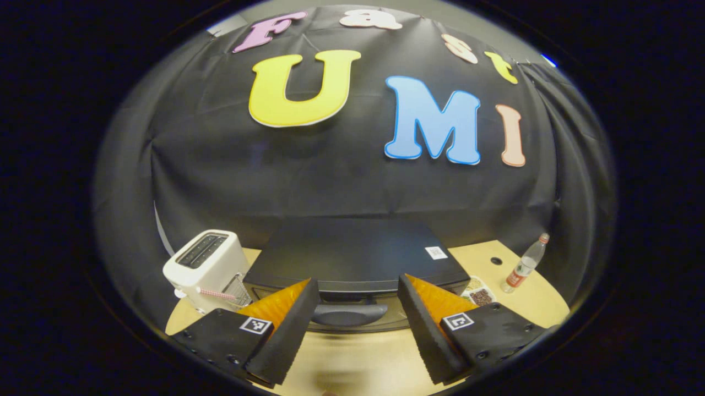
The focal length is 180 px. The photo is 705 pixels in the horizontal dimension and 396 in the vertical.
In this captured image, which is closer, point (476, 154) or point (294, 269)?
point (294, 269)

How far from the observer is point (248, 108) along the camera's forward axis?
40.2cm

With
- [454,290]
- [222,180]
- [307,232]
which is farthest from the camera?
[222,180]

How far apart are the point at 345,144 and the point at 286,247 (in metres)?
0.34

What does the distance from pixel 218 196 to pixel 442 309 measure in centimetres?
65.3

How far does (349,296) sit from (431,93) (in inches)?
25.23

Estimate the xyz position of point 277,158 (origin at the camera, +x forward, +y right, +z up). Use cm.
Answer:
(45.6, -21.5, 13.7)

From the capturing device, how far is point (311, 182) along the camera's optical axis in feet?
1.59

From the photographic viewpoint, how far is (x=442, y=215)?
1.766 feet

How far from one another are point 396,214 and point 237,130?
0.58 meters

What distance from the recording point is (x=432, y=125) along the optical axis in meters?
0.46

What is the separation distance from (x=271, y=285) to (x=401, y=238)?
0.815ft

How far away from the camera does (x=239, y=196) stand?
481 millimetres

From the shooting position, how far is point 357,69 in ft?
1.33

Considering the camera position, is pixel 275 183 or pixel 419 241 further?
pixel 275 183

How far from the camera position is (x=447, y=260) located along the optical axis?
0.815ft

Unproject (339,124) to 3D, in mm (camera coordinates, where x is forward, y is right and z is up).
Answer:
(446, -38, 241)

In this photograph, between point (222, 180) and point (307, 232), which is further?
point (222, 180)

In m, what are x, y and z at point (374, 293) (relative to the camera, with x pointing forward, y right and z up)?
(0.193, 0.027, -0.134)

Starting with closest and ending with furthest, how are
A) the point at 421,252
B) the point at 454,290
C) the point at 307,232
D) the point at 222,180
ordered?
the point at 454,290 → the point at 421,252 → the point at 307,232 → the point at 222,180

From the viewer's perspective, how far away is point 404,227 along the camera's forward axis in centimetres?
37.5

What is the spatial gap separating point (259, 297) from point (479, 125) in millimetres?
807

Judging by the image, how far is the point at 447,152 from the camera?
19.07 inches
